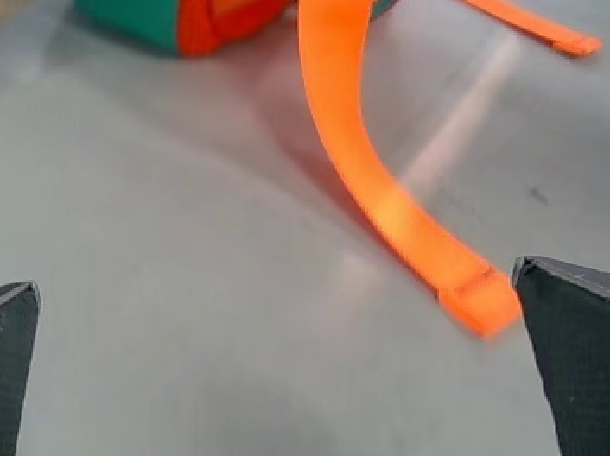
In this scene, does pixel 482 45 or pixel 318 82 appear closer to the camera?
pixel 318 82

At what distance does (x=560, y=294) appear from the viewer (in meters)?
0.093

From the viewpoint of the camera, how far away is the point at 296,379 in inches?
6.54

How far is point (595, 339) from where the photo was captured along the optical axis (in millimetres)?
86

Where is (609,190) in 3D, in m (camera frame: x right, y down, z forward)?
(0.114, -0.014, 0.275)

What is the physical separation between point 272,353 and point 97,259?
0.178ft

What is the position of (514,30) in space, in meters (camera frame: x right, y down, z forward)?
(0.110, -0.106, 0.386)

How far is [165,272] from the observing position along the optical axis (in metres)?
0.184

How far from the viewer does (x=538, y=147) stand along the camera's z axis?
29.1cm

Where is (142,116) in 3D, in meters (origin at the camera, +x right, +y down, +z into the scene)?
(-0.058, -0.040, 0.242)

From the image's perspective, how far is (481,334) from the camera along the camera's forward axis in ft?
0.641

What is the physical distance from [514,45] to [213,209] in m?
0.228

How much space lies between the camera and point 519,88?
333mm

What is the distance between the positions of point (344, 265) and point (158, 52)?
13.2cm

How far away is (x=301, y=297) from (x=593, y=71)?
0.250 metres

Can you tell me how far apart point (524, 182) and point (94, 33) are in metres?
0.181

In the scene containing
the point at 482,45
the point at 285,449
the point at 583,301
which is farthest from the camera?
the point at 482,45

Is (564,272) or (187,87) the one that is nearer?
(564,272)

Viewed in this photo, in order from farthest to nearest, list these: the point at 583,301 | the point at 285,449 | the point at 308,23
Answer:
the point at 308,23, the point at 285,449, the point at 583,301

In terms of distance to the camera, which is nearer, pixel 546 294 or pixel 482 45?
pixel 546 294

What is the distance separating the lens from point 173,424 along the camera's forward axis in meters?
0.147

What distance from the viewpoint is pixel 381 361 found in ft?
0.583
